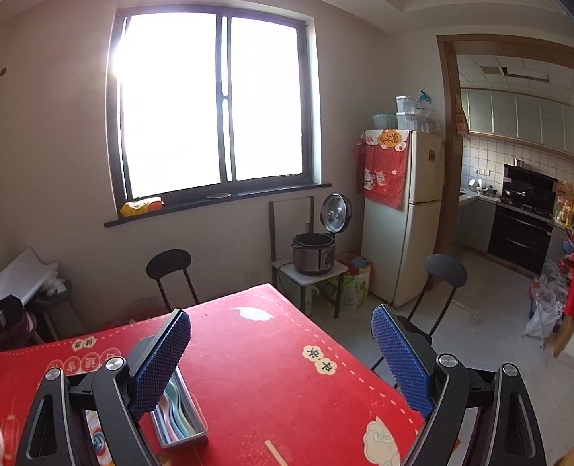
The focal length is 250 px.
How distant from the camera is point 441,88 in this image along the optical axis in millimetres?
1488

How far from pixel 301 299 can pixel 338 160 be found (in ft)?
3.654

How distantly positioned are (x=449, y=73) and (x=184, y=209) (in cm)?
226.1

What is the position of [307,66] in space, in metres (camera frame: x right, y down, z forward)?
(0.171, -1.319, 1.645)

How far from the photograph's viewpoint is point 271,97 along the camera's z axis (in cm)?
161.0

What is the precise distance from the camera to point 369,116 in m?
1.942

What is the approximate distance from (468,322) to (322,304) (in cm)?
128.6

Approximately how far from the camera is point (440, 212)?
184.5 cm

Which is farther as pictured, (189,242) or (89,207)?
(189,242)

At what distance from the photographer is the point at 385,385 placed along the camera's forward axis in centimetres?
45.4

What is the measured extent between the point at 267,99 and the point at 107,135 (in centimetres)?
109.9

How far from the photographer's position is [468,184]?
3014 mm

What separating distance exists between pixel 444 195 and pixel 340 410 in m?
1.968

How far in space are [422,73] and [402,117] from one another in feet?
2.289

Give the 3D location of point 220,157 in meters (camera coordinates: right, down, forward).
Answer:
(-0.424, -0.496, 1.522)

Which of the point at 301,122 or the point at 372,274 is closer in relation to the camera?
the point at 301,122

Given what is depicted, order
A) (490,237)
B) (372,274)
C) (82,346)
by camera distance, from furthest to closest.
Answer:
(490,237) > (372,274) > (82,346)

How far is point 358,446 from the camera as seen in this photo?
319mm

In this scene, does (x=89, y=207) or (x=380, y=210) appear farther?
(x=380, y=210)

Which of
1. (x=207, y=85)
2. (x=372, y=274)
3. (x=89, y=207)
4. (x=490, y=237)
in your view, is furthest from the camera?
(x=490, y=237)

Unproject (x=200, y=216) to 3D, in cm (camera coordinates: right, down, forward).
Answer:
(-51.3, -10.3, 141.9)

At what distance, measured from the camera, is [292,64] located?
1611 millimetres

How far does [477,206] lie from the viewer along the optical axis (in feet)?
8.488
